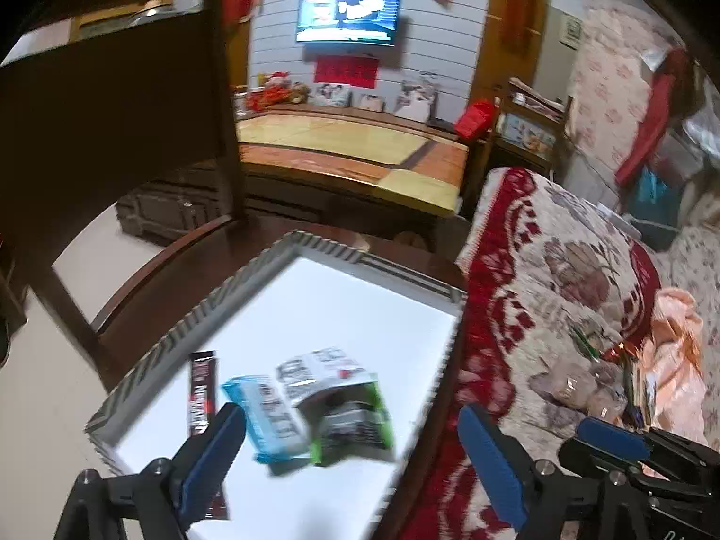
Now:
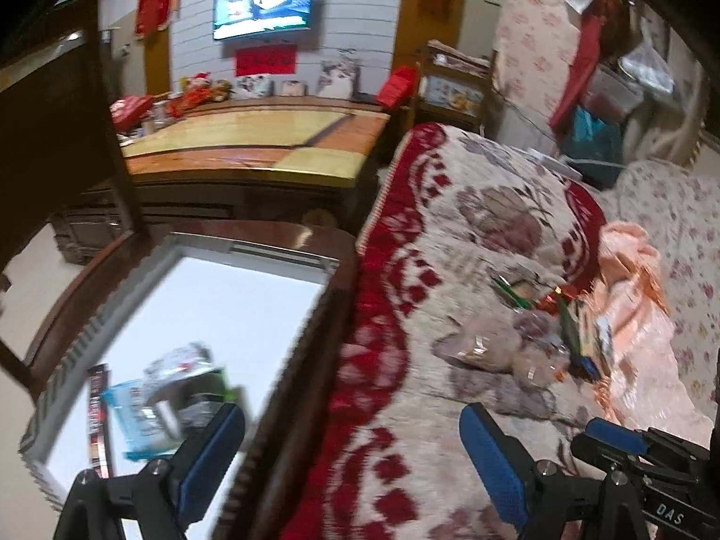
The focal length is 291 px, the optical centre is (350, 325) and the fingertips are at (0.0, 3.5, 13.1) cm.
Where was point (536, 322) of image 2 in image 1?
[608, 371]
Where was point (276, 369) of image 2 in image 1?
[428, 386]
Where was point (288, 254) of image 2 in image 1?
[419, 278]
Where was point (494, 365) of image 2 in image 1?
[576, 403]
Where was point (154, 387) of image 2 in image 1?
[304, 389]
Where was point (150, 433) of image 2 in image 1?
[285, 435]
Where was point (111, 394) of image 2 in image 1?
[236, 388]
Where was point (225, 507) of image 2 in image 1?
[379, 512]
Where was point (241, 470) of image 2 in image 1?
[399, 477]
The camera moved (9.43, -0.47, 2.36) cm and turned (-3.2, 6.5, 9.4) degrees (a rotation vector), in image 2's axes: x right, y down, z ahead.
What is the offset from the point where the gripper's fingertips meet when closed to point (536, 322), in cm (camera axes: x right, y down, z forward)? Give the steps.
Match in image 1: (608, 371)
Lens distortion: too large to triangulate
Depth ≈ 25.8 cm
Right of the camera ≈ 19.2 cm
Down from the camera ≈ -0.4 cm
Offset = (right, down, depth) - fingertips = (19.2, -0.4, 25.8) - (0.0, 3.5, 13.1) = (19.2, -3.9, 12.7) cm
Between the fingers? no
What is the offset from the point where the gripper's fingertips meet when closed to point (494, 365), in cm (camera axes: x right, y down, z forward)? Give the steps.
Match in image 1: (576, 403)
Lens distortion: too large to triangulate
Depth ≈ 24.6 cm
Right of the camera ≈ 13.4 cm
Down from the camera ≈ 3.7 cm
Offset = (right, down, depth) - fingertips = (13.4, 3.7, 24.6) - (0.0, 3.5, 13.1) = (13.4, 0.2, 11.5) cm
Between the fingers? no
